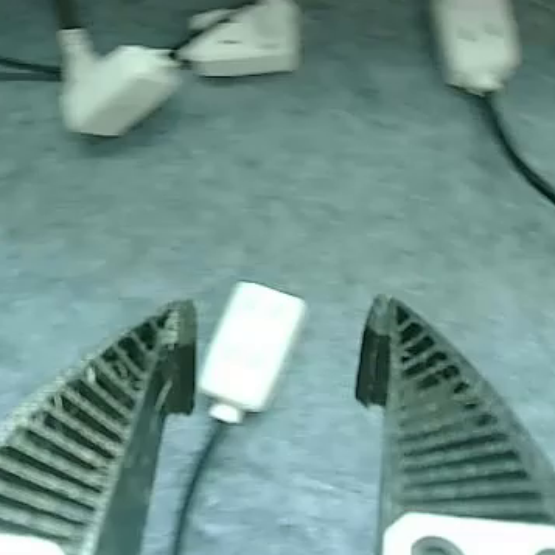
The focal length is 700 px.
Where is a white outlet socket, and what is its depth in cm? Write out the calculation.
Position in the image: (255, 349)
Opposite edges: (219, 418), (275, 290)
Span in the image = sqrt((275 - 219)**2 + (418 - 290)**2) = 140 px
Real span ~ 6.1 cm
Depth = focal length * real span / span in the image = 700 * 6.1 / 140 = 30.5 cm
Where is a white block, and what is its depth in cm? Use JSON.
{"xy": [246, 47], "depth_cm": 35.4}
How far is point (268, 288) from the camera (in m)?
0.328
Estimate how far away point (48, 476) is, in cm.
8.8
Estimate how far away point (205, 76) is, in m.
0.372
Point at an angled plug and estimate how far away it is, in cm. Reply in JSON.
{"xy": [114, 87], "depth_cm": 34.1}
